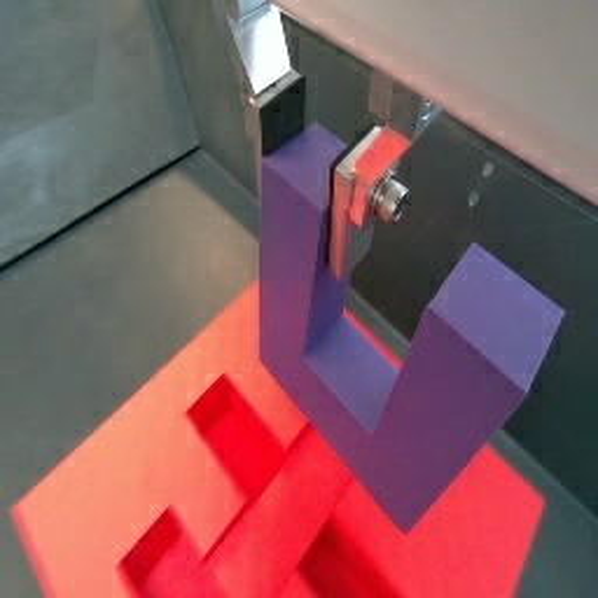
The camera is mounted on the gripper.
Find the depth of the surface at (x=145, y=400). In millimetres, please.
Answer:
About 247 millimetres
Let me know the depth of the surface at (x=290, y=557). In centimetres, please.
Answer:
About 21.5 centimetres
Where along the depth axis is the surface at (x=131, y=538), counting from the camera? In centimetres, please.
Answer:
About 20.5 centimetres
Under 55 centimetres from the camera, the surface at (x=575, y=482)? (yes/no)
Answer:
Yes
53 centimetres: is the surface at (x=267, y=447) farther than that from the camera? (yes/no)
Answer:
No
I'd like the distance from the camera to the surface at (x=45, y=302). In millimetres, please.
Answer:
About 345 millimetres
